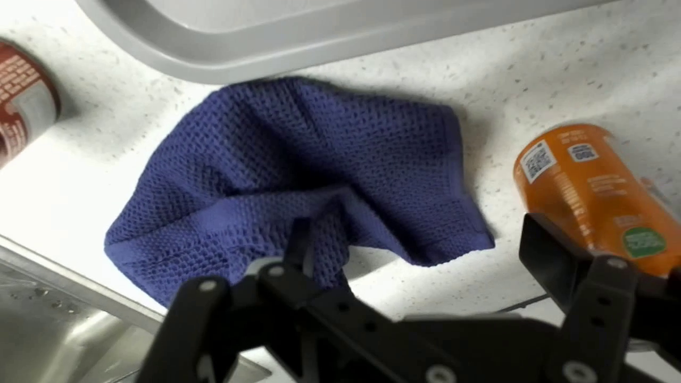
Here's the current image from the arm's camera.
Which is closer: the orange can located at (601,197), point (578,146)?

the orange can located at (601,197)

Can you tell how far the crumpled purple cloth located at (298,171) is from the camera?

23.1 centimeters

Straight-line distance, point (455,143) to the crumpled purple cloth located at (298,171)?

9.1 centimeters

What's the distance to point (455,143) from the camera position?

19.9 centimeters

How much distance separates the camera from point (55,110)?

21.6 centimeters

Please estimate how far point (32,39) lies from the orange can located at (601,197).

28.6 centimeters

